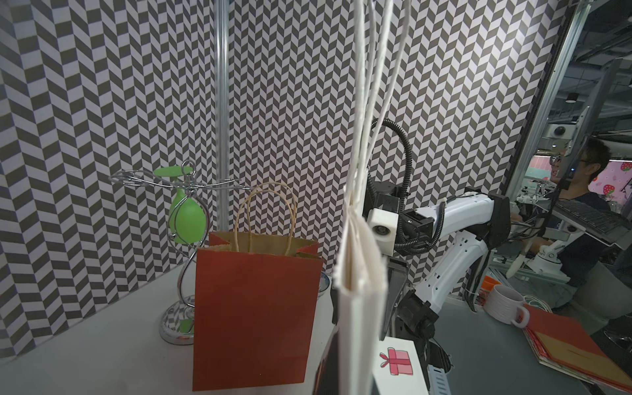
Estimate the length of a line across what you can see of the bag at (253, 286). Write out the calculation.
True size ≈ 20.1 cm
Opposite edges: (196, 285), (318, 288)
Apparent size = sqrt((318 - 196)^2 + (288 - 285)^2) = 122 px
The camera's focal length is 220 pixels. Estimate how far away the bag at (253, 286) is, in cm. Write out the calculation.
Distance = focal length * true size / apparent size = 220 * 20.1 / 122 = 36.2 cm
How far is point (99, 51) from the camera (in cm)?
42.9
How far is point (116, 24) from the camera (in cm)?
44.6
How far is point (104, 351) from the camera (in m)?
0.442
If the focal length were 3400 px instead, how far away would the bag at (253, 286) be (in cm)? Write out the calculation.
Distance = focal length * true size / apparent size = 3400 * 20.1 / 122 = 560.2 cm
